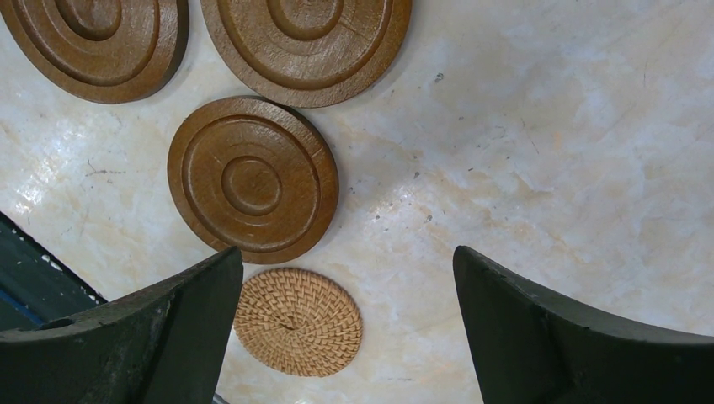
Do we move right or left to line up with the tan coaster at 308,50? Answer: left
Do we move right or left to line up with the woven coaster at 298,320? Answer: left
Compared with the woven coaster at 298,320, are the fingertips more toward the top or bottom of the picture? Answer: top
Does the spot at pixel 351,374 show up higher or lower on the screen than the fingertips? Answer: lower
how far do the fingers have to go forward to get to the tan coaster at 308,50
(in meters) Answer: about 0.108 meters
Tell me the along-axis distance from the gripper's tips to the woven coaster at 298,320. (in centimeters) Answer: about 2.8 centimeters
